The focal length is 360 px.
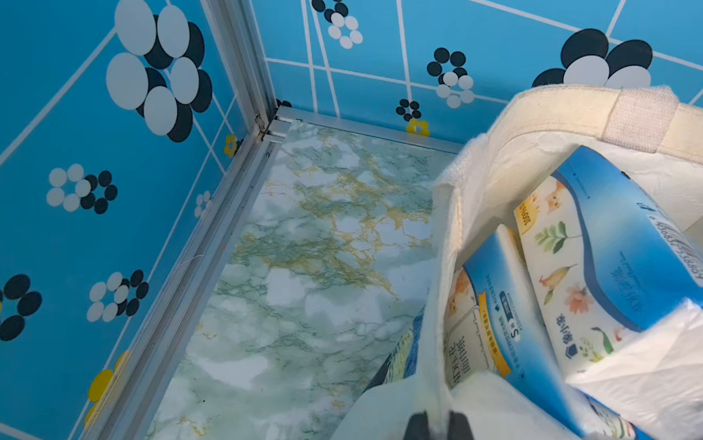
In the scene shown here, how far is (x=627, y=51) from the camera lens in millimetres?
383

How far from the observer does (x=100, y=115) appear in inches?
14.64

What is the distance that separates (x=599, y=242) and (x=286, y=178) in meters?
0.402

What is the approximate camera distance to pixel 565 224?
182mm

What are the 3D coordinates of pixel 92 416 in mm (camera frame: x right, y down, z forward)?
(-241, 179, 412)

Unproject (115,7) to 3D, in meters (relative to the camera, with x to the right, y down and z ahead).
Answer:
(-0.194, -0.169, 0.366)

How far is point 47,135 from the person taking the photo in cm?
33.4

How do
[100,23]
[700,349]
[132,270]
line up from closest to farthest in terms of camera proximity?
[700,349] → [100,23] → [132,270]

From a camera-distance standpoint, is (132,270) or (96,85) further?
(132,270)

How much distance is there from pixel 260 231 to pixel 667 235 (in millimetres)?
407

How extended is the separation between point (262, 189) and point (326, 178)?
8.0cm

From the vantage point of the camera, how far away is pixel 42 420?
0.366m

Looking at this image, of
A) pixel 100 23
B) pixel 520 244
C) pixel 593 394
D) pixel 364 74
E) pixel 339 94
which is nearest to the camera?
pixel 593 394

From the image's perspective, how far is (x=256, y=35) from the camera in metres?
0.526

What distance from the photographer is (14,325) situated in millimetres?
334

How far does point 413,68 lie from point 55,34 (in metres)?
0.350

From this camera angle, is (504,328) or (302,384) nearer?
(504,328)

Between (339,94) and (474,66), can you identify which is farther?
(339,94)

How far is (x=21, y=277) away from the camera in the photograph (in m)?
0.334

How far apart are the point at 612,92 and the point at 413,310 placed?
0.280m

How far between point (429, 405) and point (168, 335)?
0.401 m

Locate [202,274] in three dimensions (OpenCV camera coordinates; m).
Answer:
(-0.161, 0.059, 0.459)

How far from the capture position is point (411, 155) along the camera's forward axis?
51.7 cm
